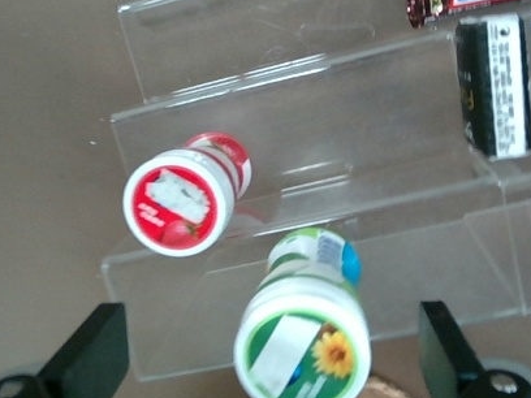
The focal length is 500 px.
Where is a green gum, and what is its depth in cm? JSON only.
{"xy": [303, 341], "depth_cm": 19.6}
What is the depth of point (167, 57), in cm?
41.9
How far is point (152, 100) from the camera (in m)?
0.427
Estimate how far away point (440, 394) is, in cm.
11.5
